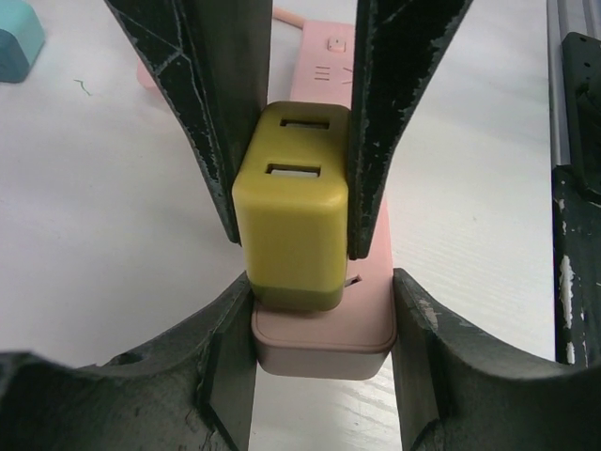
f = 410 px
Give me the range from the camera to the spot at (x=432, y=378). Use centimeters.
8.2 centimeters.
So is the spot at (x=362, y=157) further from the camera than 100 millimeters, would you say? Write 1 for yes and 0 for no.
0
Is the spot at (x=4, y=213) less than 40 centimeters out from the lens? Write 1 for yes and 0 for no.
1
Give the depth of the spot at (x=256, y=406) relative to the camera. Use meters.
0.176 meters.
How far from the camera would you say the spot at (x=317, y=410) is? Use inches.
7.0 inches.
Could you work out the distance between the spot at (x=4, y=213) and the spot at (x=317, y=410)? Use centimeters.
18.0 centimeters.
